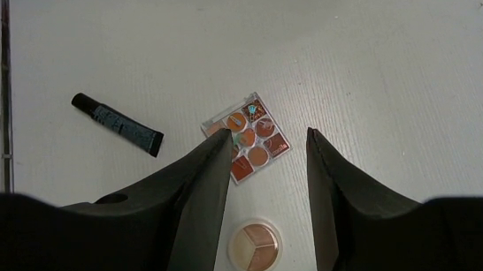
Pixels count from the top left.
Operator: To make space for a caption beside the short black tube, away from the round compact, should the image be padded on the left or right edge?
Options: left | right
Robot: left
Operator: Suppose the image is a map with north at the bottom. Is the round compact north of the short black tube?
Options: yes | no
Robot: yes
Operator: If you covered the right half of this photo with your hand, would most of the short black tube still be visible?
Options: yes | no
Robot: yes
